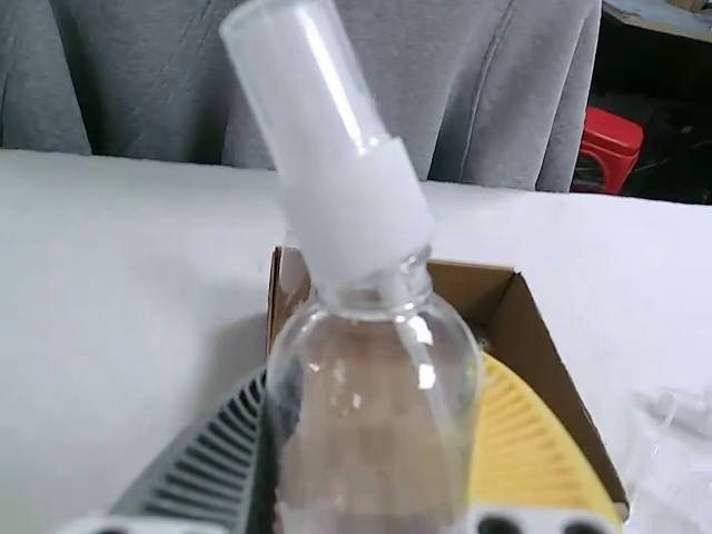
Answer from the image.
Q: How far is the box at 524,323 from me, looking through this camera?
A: ~31.3 cm
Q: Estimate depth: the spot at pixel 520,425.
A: ~9.7 cm
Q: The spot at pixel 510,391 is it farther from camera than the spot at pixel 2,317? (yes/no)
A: no
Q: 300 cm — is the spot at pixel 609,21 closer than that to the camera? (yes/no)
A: yes
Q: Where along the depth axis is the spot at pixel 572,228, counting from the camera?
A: ~48.0 cm
